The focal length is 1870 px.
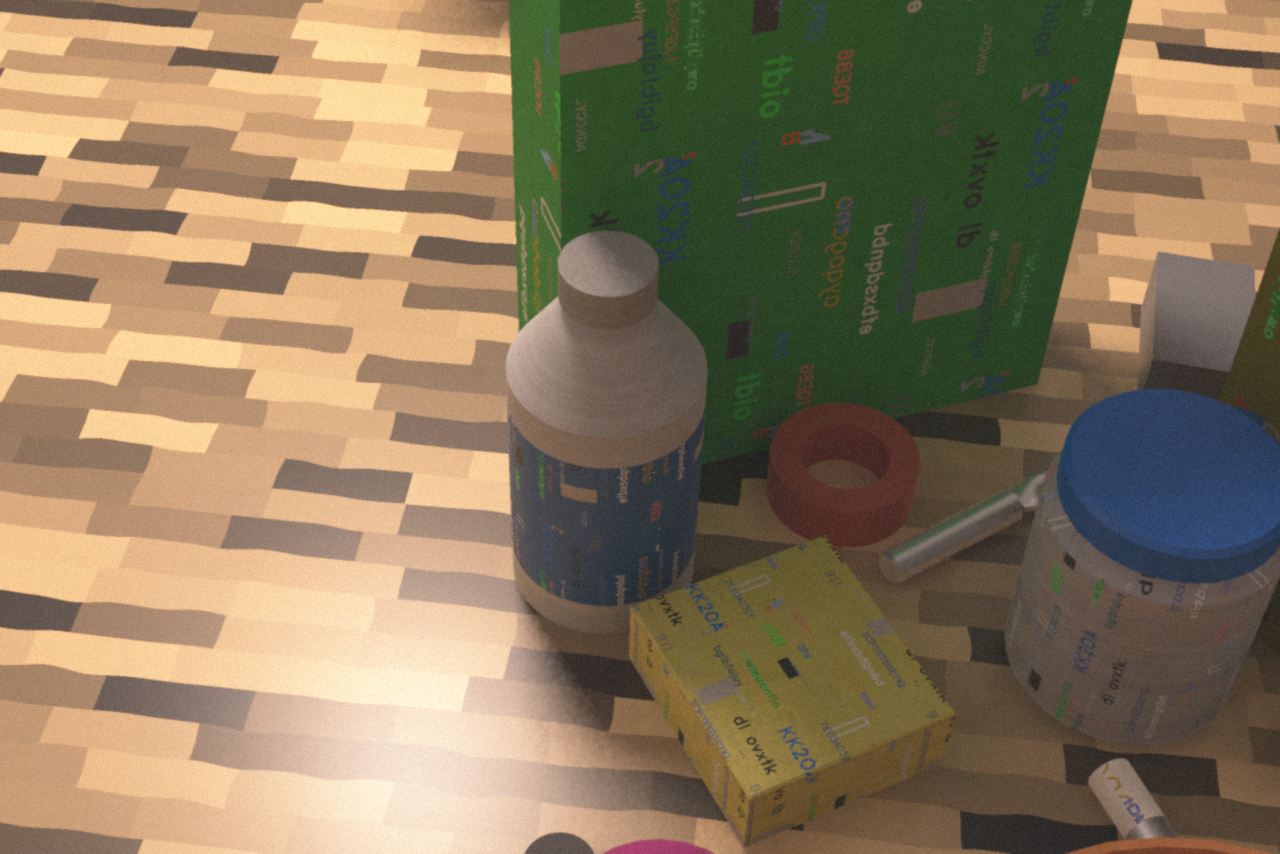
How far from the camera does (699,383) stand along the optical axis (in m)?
0.58

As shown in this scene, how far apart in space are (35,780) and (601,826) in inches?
7.02

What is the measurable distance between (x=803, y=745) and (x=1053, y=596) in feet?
0.30

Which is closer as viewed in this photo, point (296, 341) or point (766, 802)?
point (766, 802)

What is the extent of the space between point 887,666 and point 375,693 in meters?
0.17

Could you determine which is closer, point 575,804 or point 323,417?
point 575,804

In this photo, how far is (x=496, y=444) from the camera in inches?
27.26

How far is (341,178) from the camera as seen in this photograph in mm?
799

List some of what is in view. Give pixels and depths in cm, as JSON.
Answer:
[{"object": "bottle", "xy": [604, 439], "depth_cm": 56.4}, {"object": "box", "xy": [788, 688], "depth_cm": 58.3}]

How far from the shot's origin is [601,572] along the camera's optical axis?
1.997 ft

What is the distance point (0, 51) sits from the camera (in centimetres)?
85.8

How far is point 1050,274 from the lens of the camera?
678 mm

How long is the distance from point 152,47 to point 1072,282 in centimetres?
43.0

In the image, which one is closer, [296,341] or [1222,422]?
[1222,422]

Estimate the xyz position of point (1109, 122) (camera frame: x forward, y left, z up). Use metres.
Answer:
(0.841, -0.211, 0.137)

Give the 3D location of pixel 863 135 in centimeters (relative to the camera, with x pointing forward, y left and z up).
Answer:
(59.9, -7.2, 9.3)

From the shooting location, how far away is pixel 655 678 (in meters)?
0.60

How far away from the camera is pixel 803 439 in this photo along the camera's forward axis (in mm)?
672
